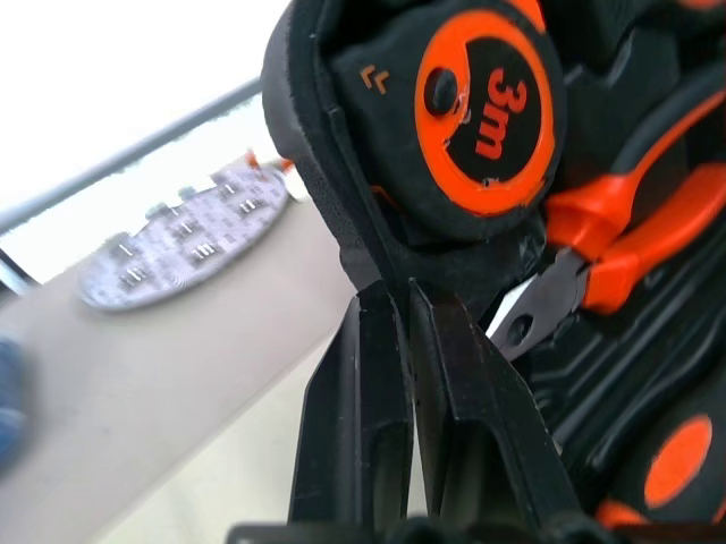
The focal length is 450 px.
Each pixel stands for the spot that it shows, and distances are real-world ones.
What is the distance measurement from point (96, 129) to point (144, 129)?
5.9 cm

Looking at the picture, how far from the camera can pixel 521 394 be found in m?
0.064

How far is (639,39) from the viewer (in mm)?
119

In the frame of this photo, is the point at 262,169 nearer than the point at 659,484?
No

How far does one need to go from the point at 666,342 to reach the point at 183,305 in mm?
269

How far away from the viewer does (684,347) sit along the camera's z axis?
0.129 m

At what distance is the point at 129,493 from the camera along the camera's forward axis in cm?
19.7

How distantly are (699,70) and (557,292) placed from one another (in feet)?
0.260

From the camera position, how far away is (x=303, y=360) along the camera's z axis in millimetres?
221

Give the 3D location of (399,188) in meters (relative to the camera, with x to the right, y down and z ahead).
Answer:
(0.007, -0.017, 0.088)

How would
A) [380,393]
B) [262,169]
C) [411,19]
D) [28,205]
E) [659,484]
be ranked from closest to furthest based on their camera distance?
[380,393] < [411,19] < [659,484] < [262,169] < [28,205]

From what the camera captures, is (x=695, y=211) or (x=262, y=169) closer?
(x=695, y=211)

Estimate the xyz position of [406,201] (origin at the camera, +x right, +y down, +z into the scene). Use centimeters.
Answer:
(0.9, -1.4, 9.0)

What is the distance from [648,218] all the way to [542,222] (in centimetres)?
4.5

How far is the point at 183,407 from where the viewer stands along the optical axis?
227 mm

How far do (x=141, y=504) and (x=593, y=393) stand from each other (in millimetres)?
185

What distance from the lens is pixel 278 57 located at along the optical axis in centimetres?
7.8

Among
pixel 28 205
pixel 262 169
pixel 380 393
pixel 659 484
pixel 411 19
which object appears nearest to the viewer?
pixel 380 393

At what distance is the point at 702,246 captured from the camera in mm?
141

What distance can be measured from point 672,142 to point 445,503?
0.123 m

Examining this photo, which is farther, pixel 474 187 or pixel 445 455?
pixel 474 187

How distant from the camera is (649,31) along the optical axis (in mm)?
120

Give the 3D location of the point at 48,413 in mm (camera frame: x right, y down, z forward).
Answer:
(-185, 83, 262)
